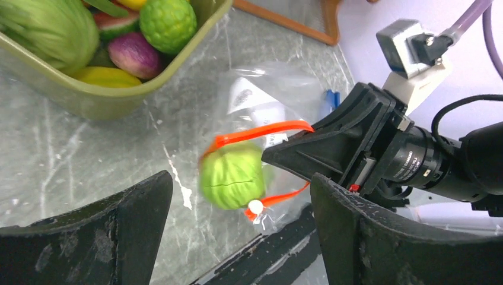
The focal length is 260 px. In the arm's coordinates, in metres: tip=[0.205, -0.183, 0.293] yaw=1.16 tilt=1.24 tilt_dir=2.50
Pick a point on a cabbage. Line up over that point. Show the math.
Cabbage: pixel (49, 25)
Spot straight below the gripper: (139, 200)
Offset right in the image ~ -0.130 m
Offset up in the image ~ 0.160 m
Image right, in the arm's axes = (cos(yaw), sin(yaw)) = (cos(1.16), sin(1.16)) = (0.399, 0.917)
Image up, in the arm's axes = (-sin(yaw), cos(yaw)) = (-0.917, 0.399)
Move = offset right * image right + offset up * image up = -0.130 * (0.399, 0.917) + 0.160 * (-0.917, 0.399) = (-0.199, -0.055) m
New position = tip + move = (0.205, -0.183) + (-0.199, -0.055) = (0.006, -0.238) m
Length of the move = sqrt((-0.199)**2 + (-0.055)**2) = 0.206 m
Lined up already (within 0.02 m)? 0.206 >= 0.02, so no
